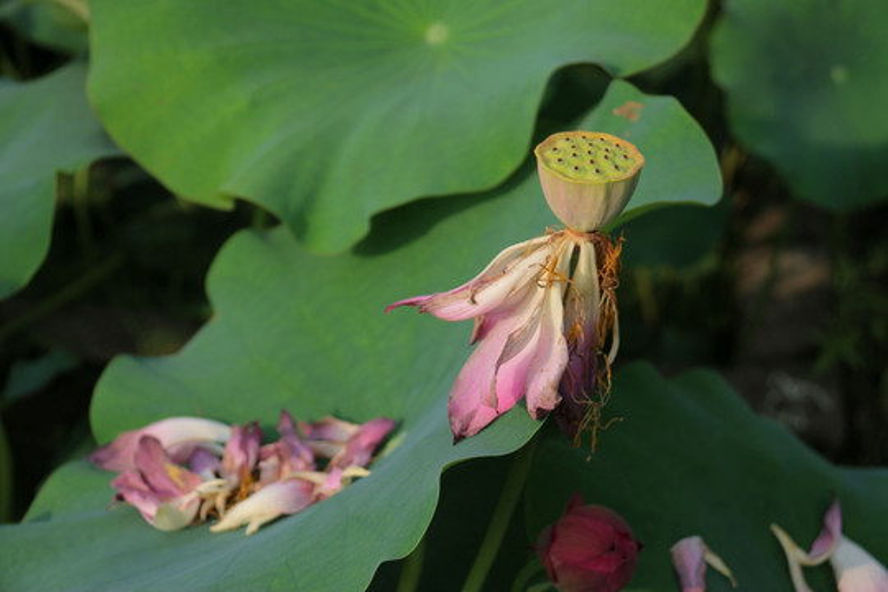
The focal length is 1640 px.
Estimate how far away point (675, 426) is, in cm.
131.4
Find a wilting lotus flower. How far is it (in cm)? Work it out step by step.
Position in the image: (548, 296)
Edges: (472, 434), (607, 135)
Span in pixels = sqrt((607 - 472)^2 + (434 - 135)^2) = 328 px
True span: about 19.3 cm
Distance = focal length * true span / span in pixels = 1640 * 19.3 / 328 = 96.5 cm
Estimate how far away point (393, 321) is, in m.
1.32
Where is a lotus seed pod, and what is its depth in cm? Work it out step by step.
Position in the image: (587, 176)
Edges: (536, 165), (633, 186)
Span in pixels = sqrt((633 - 536)^2 + (186 - 165)^2) = 99 px
True span: about 5.6 cm
Distance = focal length * true span / span in pixels = 1640 * 5.6 / 99 = 92.8 cm
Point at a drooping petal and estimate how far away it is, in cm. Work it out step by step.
Position in the image: (485, 285)
Edges: (387, 309), (548, 252)
Span in pixels = sqrt((548 - 387)^2 + (309 - 252)^2) = 171 px
True span: about 10.1 cm
Distance = focal length * true span / span in pixels = 1640 * 10.1 / 171 = 96.9 cm
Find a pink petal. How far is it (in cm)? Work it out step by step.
Position in the image: (484, 372)
Edges: (457, 439), (531, 285)
Span in pixels = sqrt((531 - 457)^2 + (439 - 285)^2) = 171 px
True span: about 10.4 cm
Distance = focal length * true span / span in pixels = 1640 * 10.4 / 171 = 99.7 cm
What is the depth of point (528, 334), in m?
0.96
